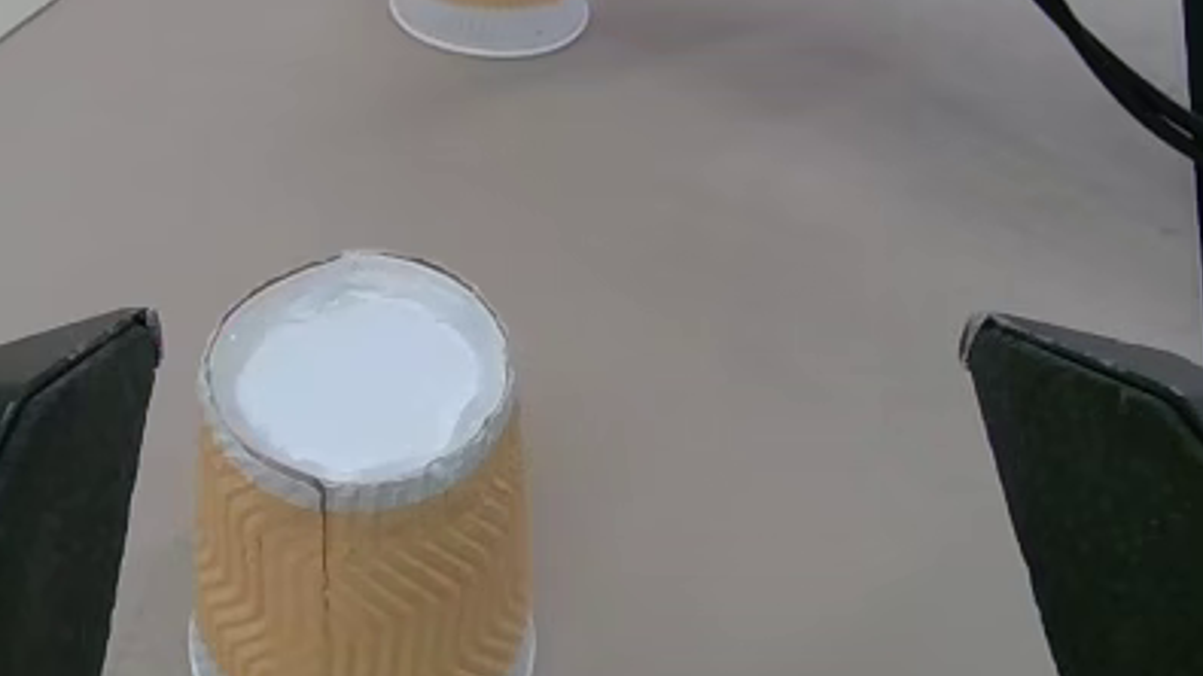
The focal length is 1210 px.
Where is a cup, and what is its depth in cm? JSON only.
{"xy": [363, 519], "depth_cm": 18.2}
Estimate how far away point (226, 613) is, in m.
0.207
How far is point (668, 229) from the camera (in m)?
0.352
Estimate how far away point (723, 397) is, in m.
0.304
